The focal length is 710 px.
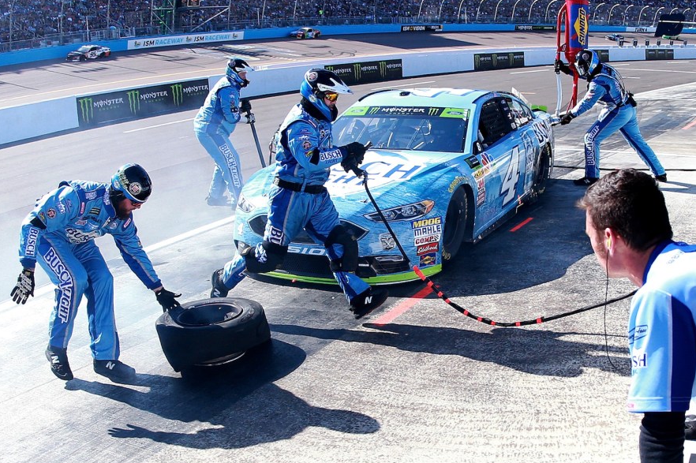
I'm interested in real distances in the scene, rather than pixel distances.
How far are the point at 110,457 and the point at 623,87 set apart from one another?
909 centimetres

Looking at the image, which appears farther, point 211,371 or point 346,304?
point 346,304

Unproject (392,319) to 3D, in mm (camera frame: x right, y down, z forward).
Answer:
(386, 758, 6181)

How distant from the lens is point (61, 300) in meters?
5.24

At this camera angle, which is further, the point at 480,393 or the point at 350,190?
the point at 350,190

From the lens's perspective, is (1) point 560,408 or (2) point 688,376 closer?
(2) point 688,376

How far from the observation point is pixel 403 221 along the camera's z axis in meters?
6.53

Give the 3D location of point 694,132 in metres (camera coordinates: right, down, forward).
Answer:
(7.51, -2.15, 15.47)

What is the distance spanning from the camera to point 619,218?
2.22 metres

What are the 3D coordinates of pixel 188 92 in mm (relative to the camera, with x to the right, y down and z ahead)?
(-5144, -4471, 23021)

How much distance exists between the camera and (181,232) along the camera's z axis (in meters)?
9.14

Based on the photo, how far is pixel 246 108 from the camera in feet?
36.0

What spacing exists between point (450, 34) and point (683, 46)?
16.3 m

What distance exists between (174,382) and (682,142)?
12372 millimetres

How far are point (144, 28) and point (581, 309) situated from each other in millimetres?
40856

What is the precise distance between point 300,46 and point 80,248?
4030 centimetres

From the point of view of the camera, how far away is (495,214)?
8060 mm

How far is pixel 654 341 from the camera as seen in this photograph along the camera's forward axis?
6.74ft

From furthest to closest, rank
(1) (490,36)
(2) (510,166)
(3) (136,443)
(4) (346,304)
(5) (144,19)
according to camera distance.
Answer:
(1) (490,36) → (5) (144,19) → (2) (510,166) → (4) (346,304) → (3) (136,443)

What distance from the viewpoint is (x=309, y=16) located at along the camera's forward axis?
4964 cm

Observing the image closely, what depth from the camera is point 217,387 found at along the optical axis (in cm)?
509

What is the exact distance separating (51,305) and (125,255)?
5.41 ft

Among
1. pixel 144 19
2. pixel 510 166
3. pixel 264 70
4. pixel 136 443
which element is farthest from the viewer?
pixel 144 19
